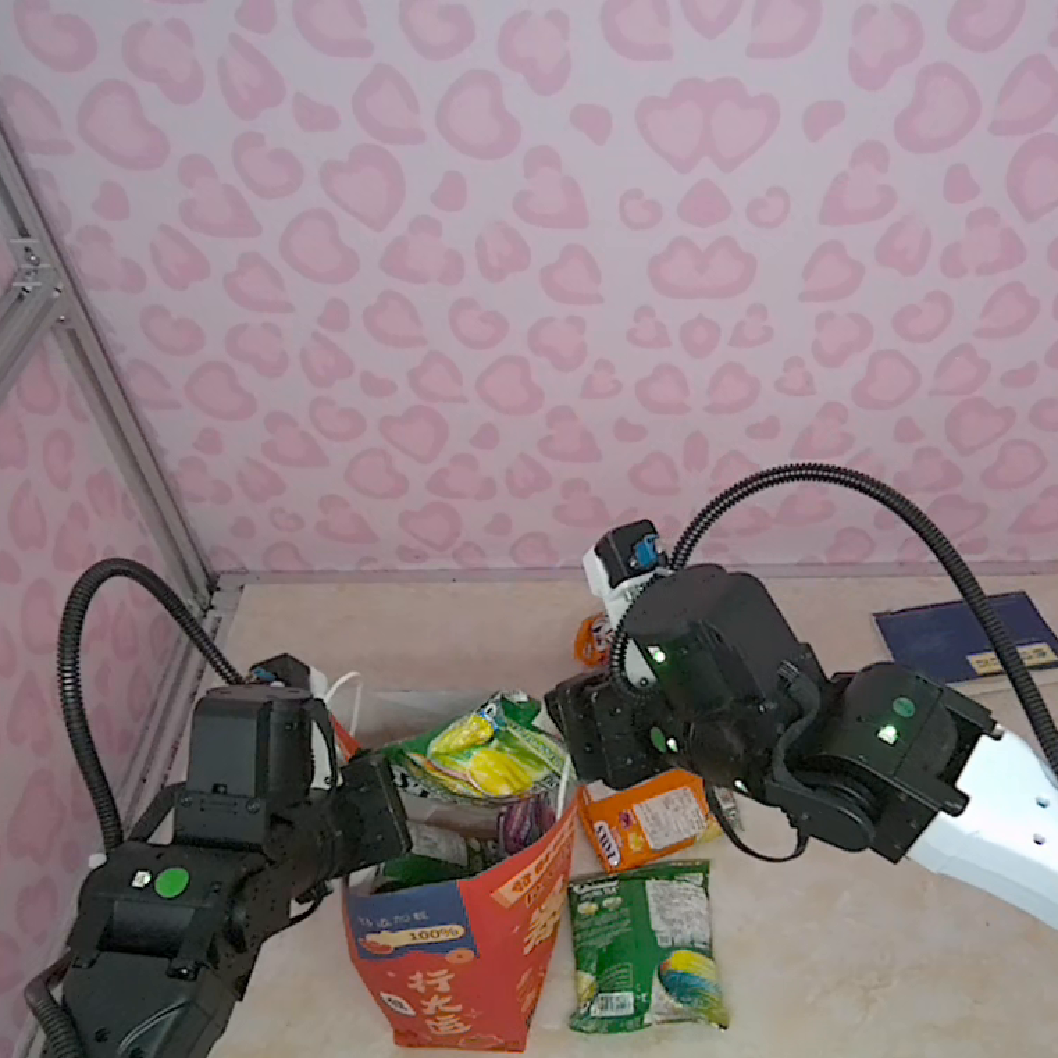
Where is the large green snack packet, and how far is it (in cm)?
(643, 939), 90.0 cm
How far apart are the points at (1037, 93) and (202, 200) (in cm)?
72.5
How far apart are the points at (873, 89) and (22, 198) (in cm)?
72.3
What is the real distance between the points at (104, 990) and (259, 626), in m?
0.784
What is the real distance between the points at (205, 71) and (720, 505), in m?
0.621
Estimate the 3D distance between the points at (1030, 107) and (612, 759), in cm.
69.0
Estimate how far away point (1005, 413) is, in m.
1.107
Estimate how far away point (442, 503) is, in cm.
118.0
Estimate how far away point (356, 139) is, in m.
0.889
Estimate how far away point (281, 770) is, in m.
0.565
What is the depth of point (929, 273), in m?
0.992
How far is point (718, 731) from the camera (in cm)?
53.6
